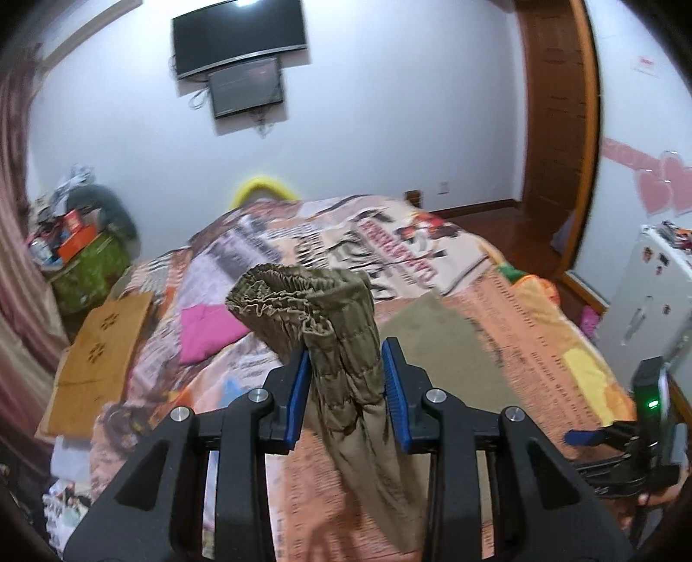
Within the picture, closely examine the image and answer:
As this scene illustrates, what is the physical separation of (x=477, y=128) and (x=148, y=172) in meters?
2.231

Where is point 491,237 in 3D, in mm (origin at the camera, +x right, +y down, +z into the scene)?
(1015, -295, 1671)

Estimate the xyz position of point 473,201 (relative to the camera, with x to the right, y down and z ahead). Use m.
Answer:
(1.039, -0.639, 1.956)

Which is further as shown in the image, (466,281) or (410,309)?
(466,281)

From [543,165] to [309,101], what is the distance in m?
1.805

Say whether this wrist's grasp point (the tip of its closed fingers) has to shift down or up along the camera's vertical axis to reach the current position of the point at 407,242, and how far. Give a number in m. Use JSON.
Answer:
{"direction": "up", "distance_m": 0.121}

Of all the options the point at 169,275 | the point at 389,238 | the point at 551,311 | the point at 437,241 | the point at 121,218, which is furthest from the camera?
the point at 121,218

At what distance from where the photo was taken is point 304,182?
59.18 inches

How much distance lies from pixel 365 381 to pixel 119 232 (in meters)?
1.765

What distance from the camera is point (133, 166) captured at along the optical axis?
1081 millimetres

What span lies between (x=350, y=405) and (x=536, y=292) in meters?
0.483

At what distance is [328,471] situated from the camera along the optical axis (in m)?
0.204

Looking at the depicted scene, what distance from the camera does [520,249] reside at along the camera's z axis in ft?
4.983

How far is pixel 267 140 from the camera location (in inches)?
51.23

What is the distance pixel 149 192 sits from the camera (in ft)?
3.949

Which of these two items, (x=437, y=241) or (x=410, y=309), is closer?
(x=410, y=309)

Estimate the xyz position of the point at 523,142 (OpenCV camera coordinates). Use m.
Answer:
(1.485, -1.157, 1.659)

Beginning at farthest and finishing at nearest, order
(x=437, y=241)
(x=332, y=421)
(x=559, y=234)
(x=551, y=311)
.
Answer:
(x=559, y=234) → (x=437, y=241) → (x=551, y=311) → (x=332, y=421)

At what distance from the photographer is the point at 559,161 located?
1.378 metres

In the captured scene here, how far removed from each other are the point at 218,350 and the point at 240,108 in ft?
4.138

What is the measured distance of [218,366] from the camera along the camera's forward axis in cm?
36.6

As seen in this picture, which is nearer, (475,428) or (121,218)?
(475,428)

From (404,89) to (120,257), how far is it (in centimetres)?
204.3

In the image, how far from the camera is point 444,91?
4.507ft

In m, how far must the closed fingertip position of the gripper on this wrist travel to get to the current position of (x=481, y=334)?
0.338

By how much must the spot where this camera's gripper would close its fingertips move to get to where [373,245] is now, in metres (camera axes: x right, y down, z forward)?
(0.063, -0.116, 0.512)

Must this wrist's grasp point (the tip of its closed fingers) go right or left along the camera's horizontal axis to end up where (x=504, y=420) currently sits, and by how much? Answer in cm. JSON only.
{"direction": "right", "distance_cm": 4.7}
